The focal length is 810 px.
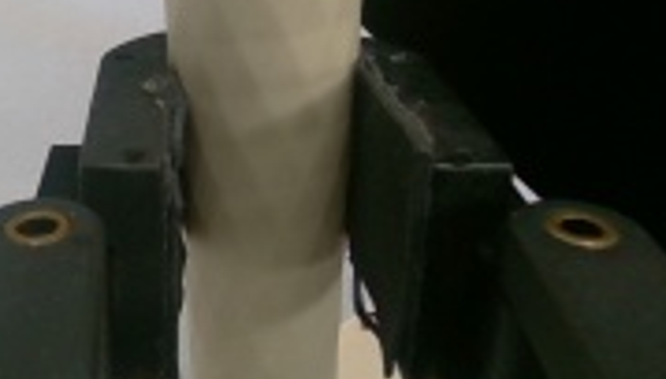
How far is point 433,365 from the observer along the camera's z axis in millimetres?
84

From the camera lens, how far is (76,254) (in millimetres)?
66

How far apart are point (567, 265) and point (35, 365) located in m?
0.043

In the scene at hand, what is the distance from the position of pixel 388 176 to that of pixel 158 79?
2.7cm

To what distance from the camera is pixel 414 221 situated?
0.080 metres

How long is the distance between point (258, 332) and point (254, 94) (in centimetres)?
3.0

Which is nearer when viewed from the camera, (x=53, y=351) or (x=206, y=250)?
(x=53, y=351)

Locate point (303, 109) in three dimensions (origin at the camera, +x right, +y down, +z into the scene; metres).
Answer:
(-0.003, -0.009, 0.090)

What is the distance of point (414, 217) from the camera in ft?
0.264

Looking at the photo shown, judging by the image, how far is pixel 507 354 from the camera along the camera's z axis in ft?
0.261

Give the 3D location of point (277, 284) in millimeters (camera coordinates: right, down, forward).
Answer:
(-7, 11, 98)

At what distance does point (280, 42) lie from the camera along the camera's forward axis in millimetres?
85

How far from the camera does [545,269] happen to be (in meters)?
0.071

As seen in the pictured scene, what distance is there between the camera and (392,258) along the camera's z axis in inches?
3.36

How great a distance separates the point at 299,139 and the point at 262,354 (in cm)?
2.7

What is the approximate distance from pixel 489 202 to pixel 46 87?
18.5 centimetres

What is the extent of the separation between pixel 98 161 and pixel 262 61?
0.022 m

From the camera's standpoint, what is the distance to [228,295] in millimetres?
99

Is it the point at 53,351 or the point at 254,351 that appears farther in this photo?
the point at 254,351

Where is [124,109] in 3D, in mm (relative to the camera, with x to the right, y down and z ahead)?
(-22, -8, 82)
